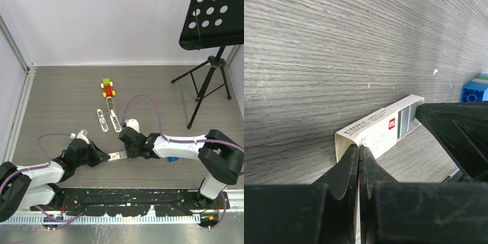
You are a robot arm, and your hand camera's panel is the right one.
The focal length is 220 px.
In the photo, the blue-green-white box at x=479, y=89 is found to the right of the gripper.
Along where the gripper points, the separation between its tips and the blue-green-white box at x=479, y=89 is 17 cm.
